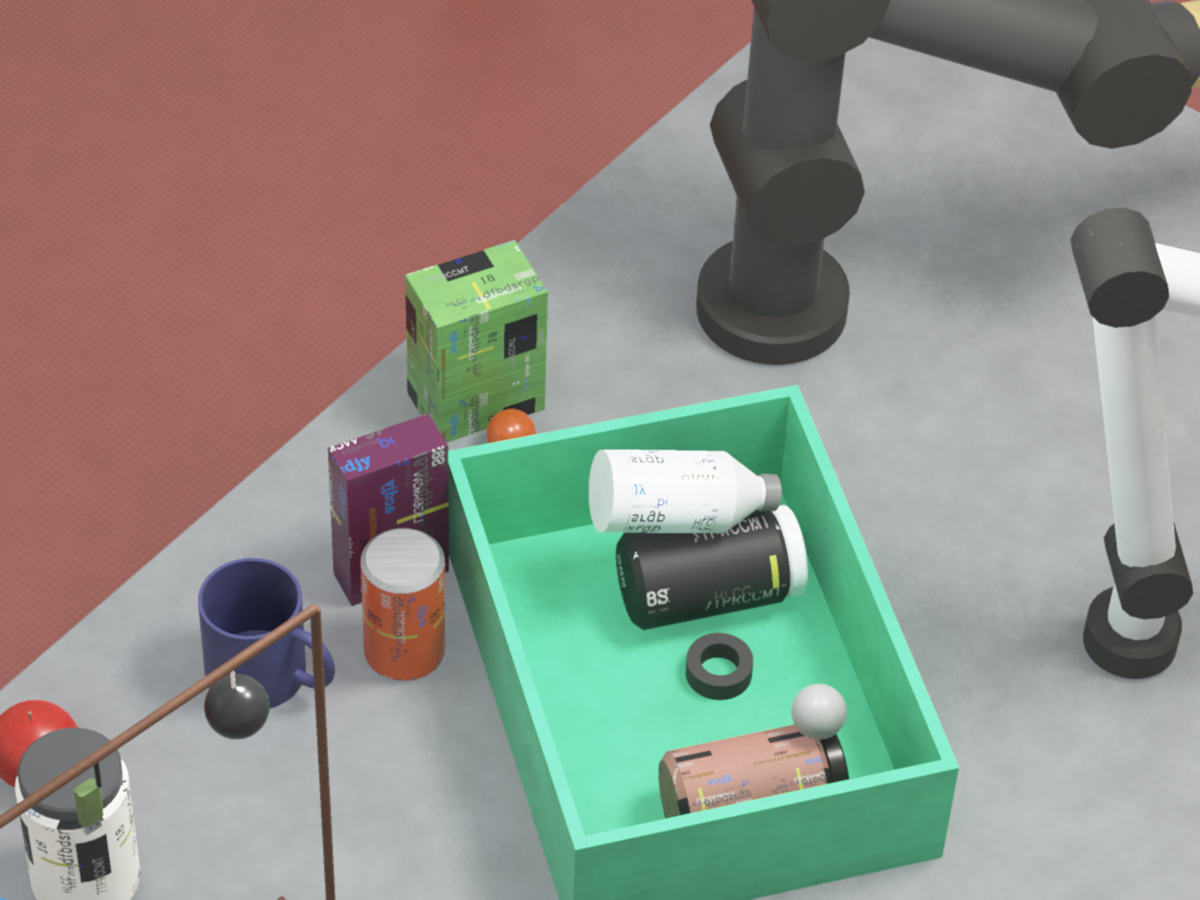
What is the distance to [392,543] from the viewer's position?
8.874 feet

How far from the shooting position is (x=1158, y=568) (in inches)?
106.24

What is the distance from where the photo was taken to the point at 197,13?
14.388ft

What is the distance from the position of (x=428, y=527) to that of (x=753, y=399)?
0.288 m

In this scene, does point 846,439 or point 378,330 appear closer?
point 846,439

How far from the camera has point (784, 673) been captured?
2782 millimetres

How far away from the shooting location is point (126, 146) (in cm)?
422.2

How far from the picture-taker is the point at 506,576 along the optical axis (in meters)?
2.839

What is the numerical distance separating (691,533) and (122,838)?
53.0cm

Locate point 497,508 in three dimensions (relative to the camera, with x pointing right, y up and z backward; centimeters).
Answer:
(-8.5, -4.8, -282.8)

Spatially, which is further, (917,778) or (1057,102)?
(1057,102)

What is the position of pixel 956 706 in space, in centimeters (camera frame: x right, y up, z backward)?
(28.8, -20.7, -276.9)

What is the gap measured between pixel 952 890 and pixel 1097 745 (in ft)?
0.621

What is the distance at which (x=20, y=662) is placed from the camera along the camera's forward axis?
145.55 inches

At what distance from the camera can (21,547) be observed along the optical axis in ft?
12.472

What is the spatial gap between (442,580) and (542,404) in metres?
0.302

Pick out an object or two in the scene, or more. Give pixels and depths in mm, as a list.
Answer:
- box (476, 339): 2856 mm

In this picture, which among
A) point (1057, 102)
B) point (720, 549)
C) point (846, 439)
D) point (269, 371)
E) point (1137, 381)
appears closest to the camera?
point (1137, 381)
